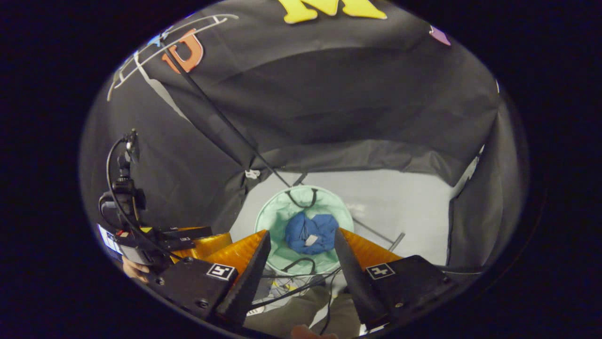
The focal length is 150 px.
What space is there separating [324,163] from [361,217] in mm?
460

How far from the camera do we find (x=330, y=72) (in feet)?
1.468

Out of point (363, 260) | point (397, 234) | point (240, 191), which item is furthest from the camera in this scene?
point (240, 191)

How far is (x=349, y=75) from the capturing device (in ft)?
1.449

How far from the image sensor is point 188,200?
922 mm

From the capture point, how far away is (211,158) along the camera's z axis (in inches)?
29.91

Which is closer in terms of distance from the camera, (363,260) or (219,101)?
(363,260)

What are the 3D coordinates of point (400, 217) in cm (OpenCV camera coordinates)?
(55.5, 28.0, 68.3)

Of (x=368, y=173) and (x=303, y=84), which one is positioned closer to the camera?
(x=303, y=84)

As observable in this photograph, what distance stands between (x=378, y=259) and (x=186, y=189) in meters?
1.147

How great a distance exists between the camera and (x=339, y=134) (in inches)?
32.68

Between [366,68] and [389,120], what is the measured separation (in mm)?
368

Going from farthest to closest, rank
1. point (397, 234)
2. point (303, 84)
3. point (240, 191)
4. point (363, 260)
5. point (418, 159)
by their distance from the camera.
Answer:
1. point (240, 191)
2. point (418, 159)
3. point (397, 234)
4. point (303, 84)
5. point (363, 260)

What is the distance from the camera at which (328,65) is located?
0.413m

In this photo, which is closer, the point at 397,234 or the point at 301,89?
the point at 301,89

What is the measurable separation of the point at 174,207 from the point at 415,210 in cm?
167.2

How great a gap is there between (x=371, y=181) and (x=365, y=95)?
0.582 m

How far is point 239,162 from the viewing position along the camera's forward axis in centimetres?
91.0

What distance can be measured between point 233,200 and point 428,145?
1.539m

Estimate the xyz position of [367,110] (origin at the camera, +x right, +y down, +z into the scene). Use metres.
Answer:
(0.315, -0.340, 0.619)

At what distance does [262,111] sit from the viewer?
676mm

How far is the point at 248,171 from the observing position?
98.5 centimetres

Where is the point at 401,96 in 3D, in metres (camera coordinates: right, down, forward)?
(0.447, -0.387, 0.482)
